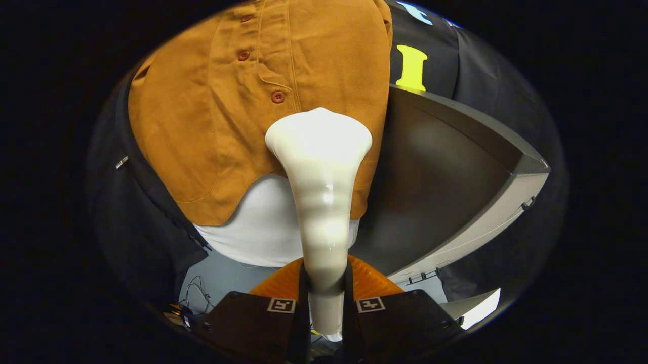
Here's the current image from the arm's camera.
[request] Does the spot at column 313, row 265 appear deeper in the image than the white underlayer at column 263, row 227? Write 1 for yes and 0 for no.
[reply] 0
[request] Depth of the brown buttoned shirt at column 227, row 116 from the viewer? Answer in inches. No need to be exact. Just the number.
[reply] 6
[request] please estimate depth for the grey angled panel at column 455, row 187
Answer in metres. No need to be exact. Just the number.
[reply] 0.10
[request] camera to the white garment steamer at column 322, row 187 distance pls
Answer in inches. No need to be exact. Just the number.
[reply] 5
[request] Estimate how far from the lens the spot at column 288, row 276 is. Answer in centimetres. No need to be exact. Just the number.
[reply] 10
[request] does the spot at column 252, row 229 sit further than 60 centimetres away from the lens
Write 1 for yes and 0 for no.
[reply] 0
